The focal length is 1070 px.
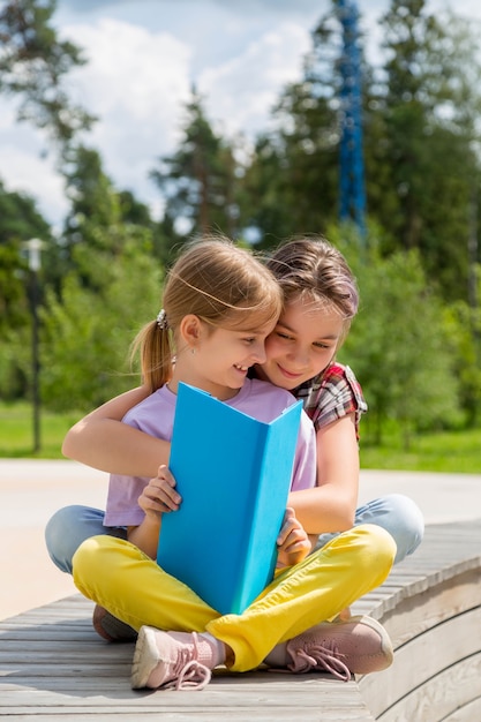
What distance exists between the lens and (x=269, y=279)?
2678 millimetres

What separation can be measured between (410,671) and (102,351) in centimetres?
1194

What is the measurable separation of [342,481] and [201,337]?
1.69 feet

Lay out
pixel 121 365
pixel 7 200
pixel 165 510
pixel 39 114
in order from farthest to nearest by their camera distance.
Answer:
pixel 7 200 > pixel 39 114 > pixel 121 365 > pixel 165 510

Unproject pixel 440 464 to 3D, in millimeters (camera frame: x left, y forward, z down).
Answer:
(-2450, 13102, 1267)

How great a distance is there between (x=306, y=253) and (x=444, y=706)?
2018 mm

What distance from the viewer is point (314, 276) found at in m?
2.82

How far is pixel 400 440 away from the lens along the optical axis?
1831cm

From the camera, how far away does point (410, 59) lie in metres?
31.9

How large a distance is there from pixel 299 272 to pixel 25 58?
17821mm

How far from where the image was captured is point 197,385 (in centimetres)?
275

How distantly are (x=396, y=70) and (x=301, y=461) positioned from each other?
31009mm

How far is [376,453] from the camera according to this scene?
14734 millimetres

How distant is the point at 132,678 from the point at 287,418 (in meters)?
0.69

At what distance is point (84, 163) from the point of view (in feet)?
127

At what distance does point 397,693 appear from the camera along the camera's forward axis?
361cm

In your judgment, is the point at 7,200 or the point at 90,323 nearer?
the point at 90,323

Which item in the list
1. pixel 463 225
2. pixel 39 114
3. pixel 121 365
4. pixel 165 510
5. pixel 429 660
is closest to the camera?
pixel 165 510

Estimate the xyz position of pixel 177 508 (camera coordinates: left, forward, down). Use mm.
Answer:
(148, 2496, 344)

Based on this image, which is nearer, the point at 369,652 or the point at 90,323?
the point at 369,652

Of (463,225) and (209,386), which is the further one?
(463,225)

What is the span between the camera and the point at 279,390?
280cm

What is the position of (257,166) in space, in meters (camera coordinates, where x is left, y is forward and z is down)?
(-0.62, 38.06, -6.93)
